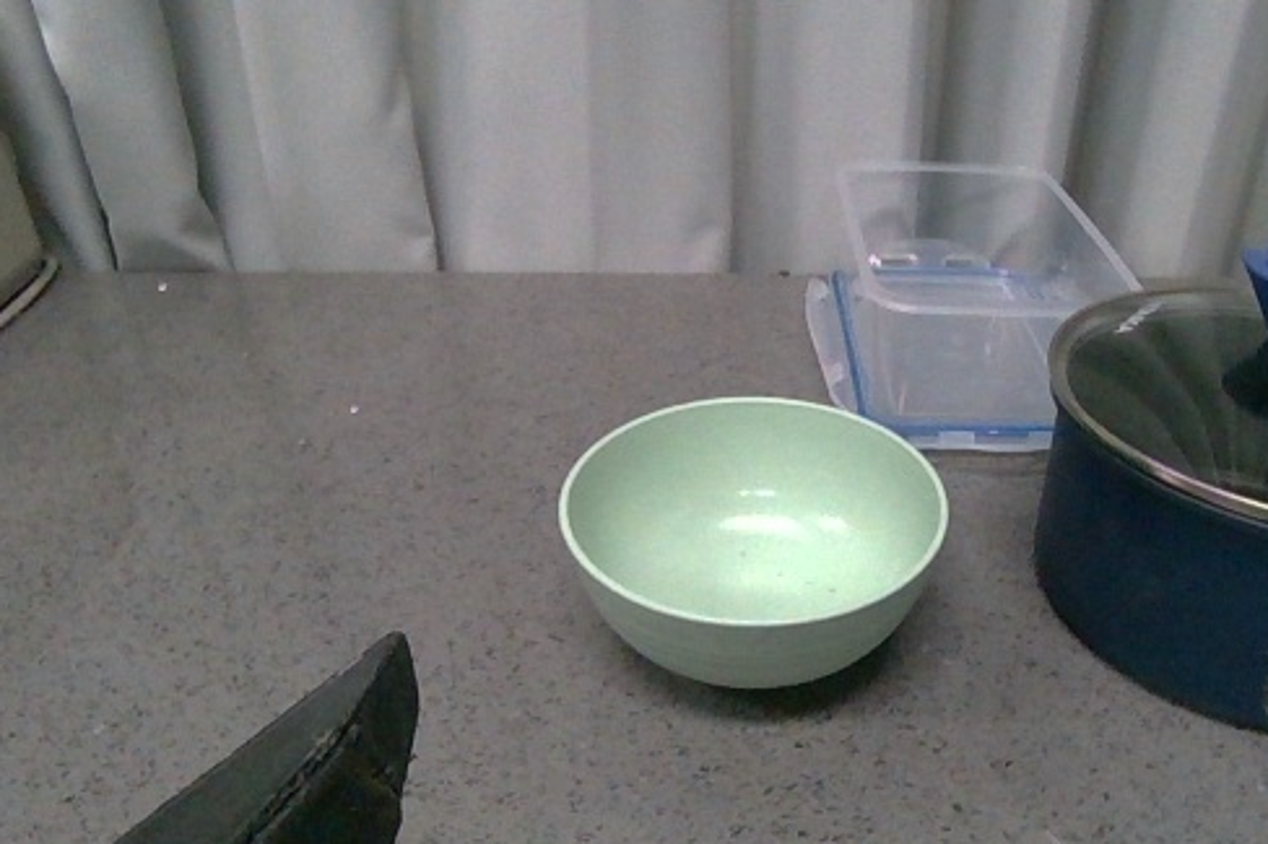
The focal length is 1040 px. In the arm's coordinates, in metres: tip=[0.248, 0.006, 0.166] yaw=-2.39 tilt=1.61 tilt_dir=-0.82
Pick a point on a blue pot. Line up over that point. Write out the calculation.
Blue pot: at (1204, 570)
Going straight down, the gripper lands: below the image
Offset right in the image ≈ 0.139 m
Offset up in the image ≈ 0.193 m
Image right, in the arm's axes = (cos(yaw), sin(yaw)) = (cos(-2.39), sin(-2.39)) = (-0.731, -0.683)
Image up, in the arm's axes = (-sin(yaw), cos(yaw)) = (0.683, -0.731)
Move = offset right · image right + offset up · image up = 0.139 · (-0.731, -0.683) + 0.193 · (0.683, -0.731) = (0.030, -0.236) m
New position = tip + move = (0.248, 0.006) + (0.030, -0.236) = (0.278, -0.230) m
Distance to move = √(0.030² + (-0.236)²) = 0.238 m
Lined up already (within 0.02 m)? 0.238 ≥ 0.02, so no
